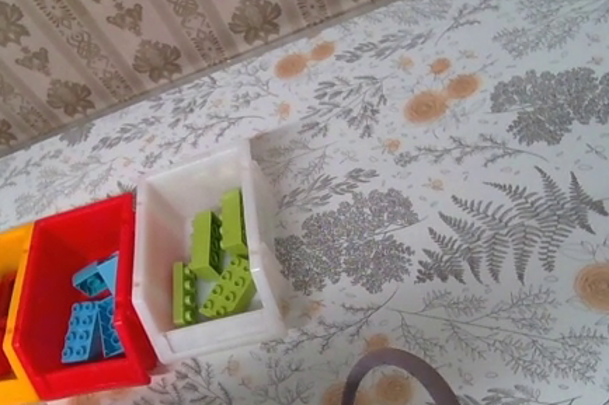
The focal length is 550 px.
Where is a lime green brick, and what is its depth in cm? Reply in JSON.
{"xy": [230, 297], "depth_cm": 50.2}
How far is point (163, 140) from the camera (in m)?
0.68
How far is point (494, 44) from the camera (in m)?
0.55
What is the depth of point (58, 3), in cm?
64.6
